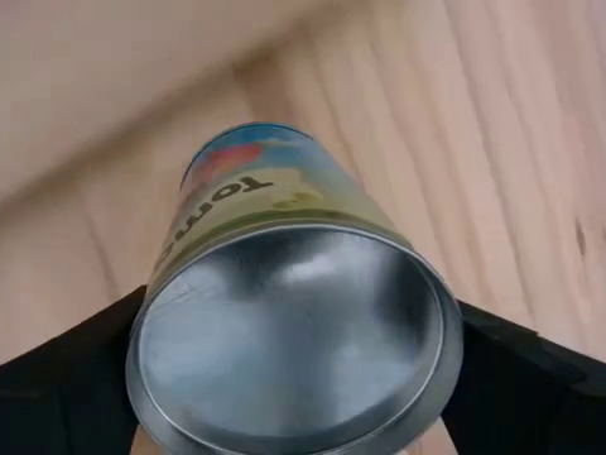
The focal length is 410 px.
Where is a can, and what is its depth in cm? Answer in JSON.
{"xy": [283, 315], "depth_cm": 8.9}
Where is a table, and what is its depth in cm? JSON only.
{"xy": [505, 114], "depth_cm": 27.2}
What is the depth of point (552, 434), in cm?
6.1
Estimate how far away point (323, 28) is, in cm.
25.4
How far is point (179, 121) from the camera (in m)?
0.248
